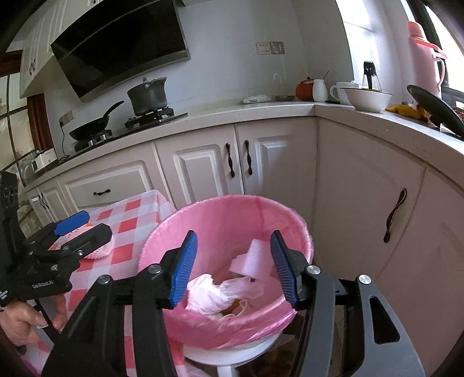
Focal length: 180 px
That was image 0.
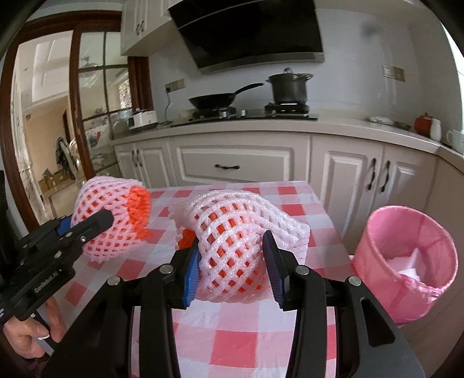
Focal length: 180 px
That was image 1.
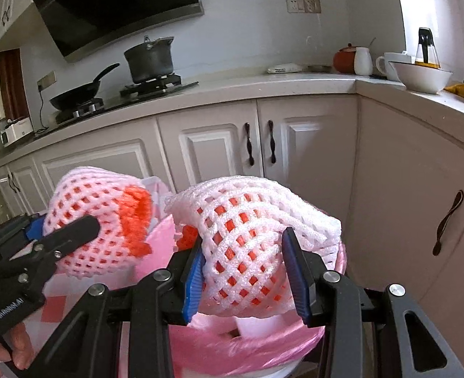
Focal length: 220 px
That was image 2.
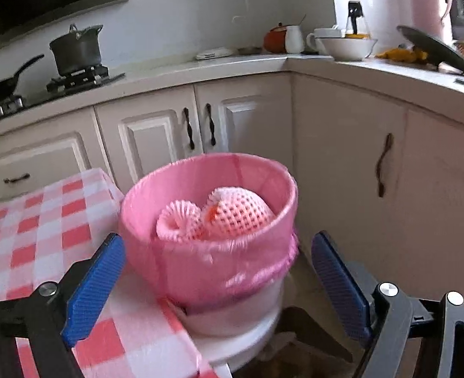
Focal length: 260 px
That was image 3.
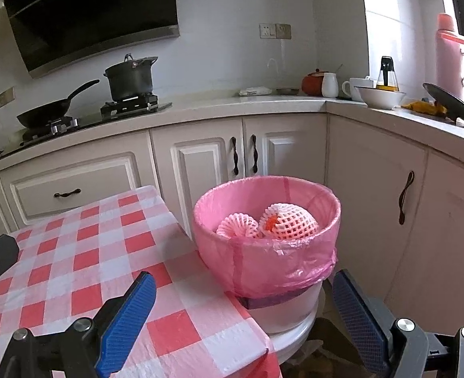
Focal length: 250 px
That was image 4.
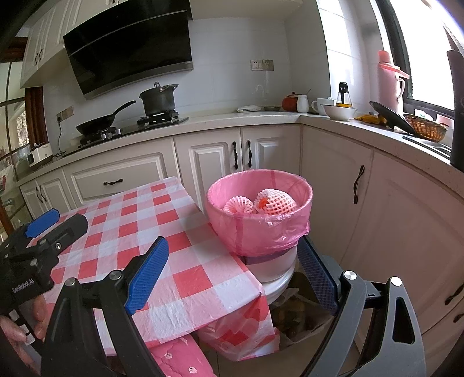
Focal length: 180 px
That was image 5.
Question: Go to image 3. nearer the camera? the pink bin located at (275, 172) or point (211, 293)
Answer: point (211, 293)

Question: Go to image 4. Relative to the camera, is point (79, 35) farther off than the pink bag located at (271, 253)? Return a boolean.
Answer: true

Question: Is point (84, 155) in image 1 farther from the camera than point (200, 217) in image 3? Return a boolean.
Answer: true

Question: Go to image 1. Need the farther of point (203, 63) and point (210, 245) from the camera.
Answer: point (203, 63)

